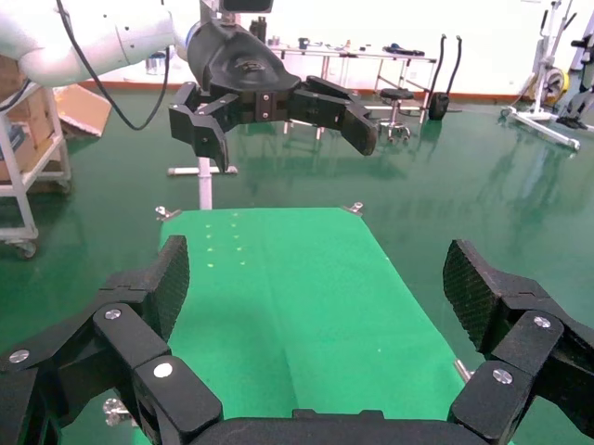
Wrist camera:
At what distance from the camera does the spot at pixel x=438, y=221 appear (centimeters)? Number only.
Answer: 292
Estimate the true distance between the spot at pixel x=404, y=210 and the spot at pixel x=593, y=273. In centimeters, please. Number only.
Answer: 123
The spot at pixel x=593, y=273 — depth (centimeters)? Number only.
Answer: 247
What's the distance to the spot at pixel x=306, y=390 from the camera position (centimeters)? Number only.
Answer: 73
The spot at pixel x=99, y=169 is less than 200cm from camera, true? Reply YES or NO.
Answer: NO
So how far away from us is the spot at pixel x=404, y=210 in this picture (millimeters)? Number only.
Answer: 3019
